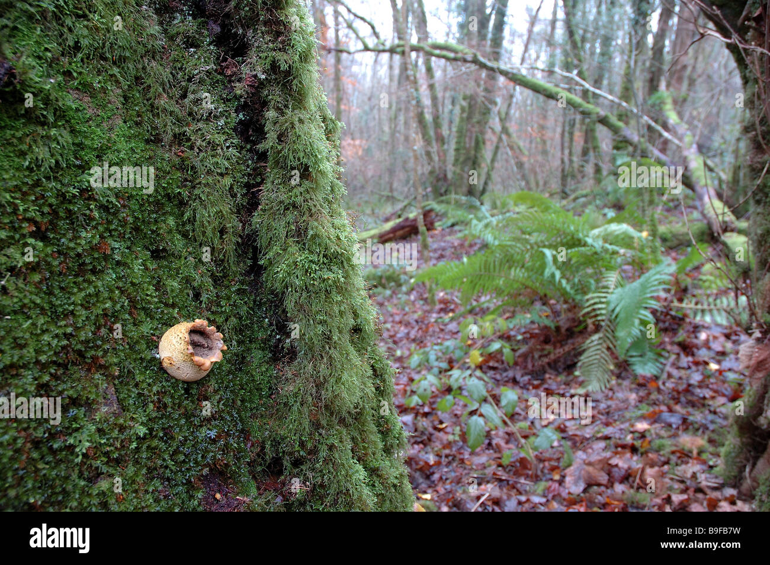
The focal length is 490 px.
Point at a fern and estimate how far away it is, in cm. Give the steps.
Position in the image: (561, 273)
Edges: (433, 206), (653, 321)
Apparent span = √((653 - 433)² + (321 - 206)²) = 248 px
True span ≈ 115.1 cm
Distance = focal length × true span / apparent span = 490 × 115.1 / 248 = 227.4 cm
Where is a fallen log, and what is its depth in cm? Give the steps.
Position in the image: (400, 228)
Edges: (358, 239), (435, 218)
Apparent span = √((435 - 358)² + (239 - 218)²) = 80 px
True span ≈ 74.9 cm
Distance = focal length × true span / apparent span = 490 × 74.9 / 80 = 458.8 cm
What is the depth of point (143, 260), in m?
0.927
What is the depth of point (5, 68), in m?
0.827
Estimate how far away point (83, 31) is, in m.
0.897
